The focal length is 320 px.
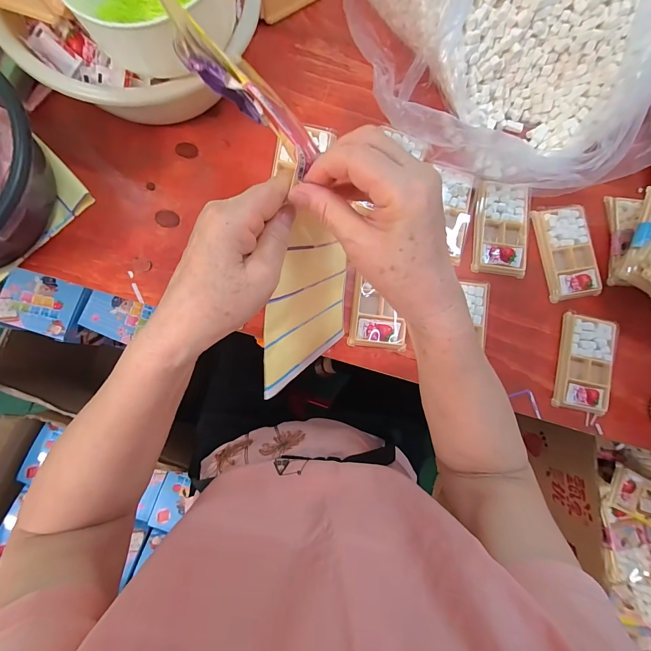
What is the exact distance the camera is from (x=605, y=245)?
49.0 cm

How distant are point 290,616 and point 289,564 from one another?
3.8 cm

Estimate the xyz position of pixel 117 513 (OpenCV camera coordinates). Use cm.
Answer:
(-17.5, 15.8, 26.6)

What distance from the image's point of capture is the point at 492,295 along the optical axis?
45.2 centimetres

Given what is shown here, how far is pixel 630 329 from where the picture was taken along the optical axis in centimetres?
46.9

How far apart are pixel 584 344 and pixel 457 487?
1.020 ft

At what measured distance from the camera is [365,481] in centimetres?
34.1

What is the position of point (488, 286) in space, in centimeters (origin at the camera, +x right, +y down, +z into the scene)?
(22.7, -5.5, 44.3)

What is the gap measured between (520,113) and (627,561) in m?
0.77

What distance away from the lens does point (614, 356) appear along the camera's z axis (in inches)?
17.90

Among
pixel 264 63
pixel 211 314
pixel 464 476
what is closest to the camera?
pixel 211 314

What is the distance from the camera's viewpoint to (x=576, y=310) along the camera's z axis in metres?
0.46

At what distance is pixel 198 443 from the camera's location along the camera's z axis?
570 mm

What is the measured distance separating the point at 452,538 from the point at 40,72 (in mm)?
596

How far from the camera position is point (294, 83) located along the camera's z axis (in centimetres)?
45.6

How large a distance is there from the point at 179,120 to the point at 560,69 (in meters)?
0.54

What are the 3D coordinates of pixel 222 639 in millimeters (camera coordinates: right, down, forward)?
(-60, 183, 184)

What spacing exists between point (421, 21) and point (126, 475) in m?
0.61

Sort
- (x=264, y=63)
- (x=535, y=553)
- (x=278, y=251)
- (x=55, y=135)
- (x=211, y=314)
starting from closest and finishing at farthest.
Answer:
(x=211, y=314), (x=278, y=251), (x=535, y=553), (x=55, y=135), (x=264, y=63)

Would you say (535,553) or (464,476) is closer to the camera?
(535,553)

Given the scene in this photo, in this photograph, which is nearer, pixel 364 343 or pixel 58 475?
pixel 58 475

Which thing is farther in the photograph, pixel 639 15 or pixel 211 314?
pixel 639 15

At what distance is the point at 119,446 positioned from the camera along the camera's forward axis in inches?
9.09
